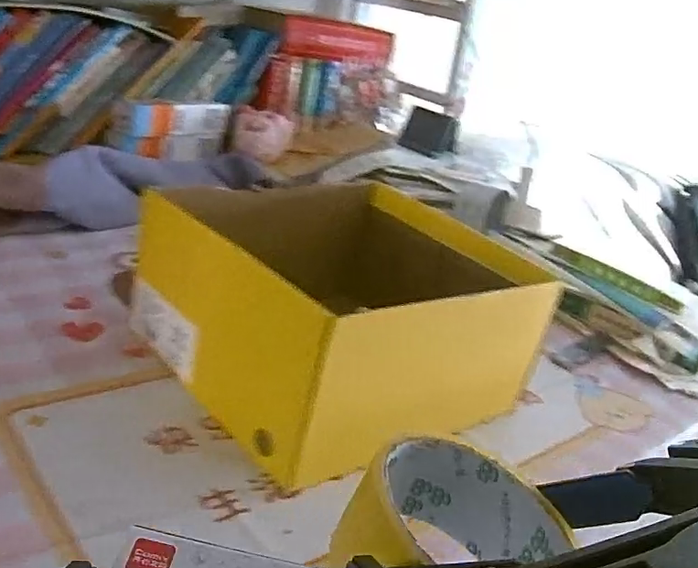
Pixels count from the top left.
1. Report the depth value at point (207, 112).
Approx. 861 mm
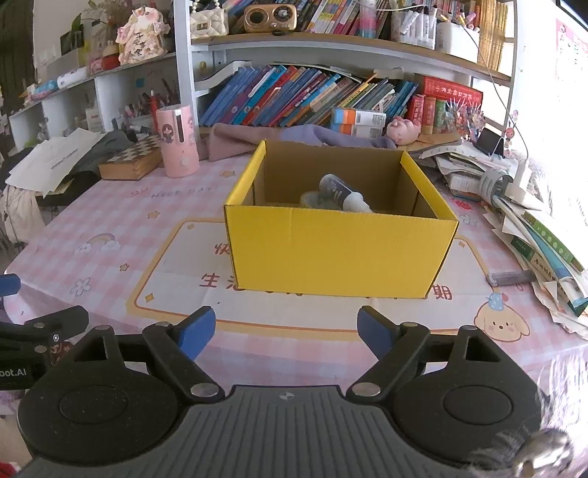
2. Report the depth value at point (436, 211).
Approx. 288 mm
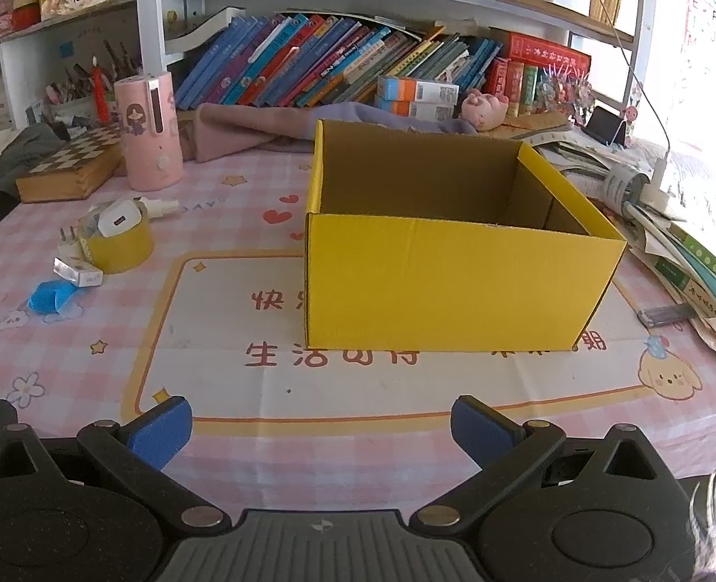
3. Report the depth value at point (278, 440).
Approx. 245 mm
